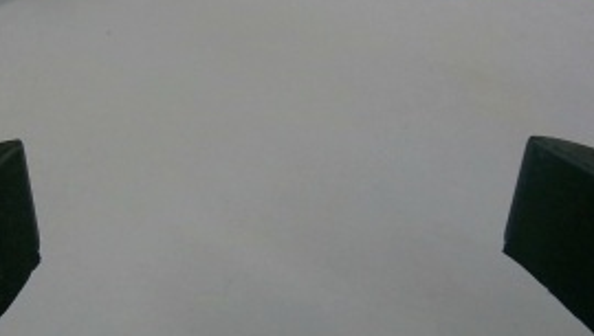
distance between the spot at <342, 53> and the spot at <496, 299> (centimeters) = 17.6
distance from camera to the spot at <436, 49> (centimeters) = 29.2
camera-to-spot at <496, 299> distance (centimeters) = 16.4
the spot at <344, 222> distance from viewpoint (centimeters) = 19.1
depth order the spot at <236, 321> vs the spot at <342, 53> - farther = spot at <342, 53>
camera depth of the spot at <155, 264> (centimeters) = 17.6
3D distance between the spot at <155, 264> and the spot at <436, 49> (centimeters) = 20.7
